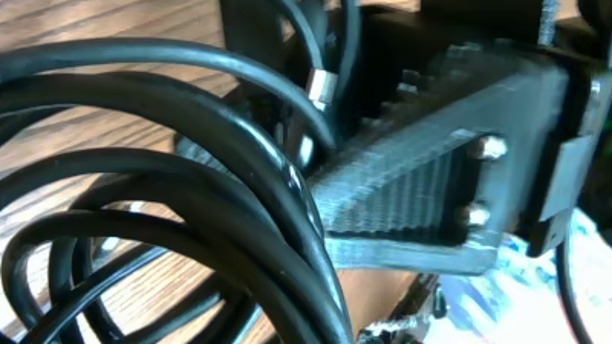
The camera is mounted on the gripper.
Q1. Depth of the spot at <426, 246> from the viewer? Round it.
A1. ~5 inches

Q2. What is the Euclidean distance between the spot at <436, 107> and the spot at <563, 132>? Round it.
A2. ~2 inches

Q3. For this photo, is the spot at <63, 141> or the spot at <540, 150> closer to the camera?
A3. the spot at <540, 150>

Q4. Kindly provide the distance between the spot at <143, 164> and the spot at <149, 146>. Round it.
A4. ~6 inches

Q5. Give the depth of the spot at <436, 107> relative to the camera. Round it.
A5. ~5 inches

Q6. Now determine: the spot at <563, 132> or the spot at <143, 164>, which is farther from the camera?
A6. the spot at <563, 132>

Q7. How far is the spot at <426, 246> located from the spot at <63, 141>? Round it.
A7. ~6 inches

